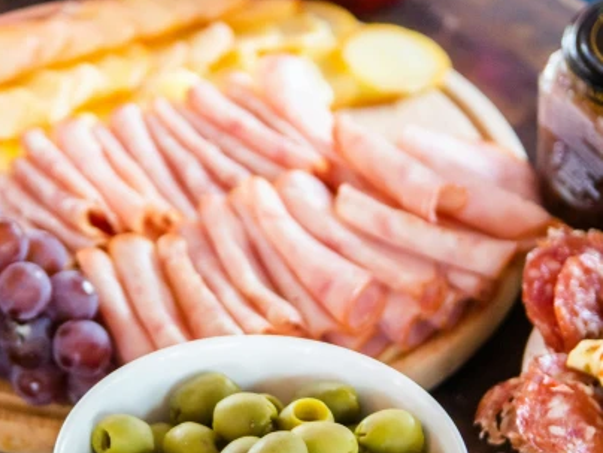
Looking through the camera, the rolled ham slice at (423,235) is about 24.6 inches away.
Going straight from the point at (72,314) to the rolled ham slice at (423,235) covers 5.2 inches.
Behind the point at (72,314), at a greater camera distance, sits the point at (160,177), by 3.5 inches.
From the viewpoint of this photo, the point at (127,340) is 23.9 inches away.
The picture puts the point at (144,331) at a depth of 24.1 inches.
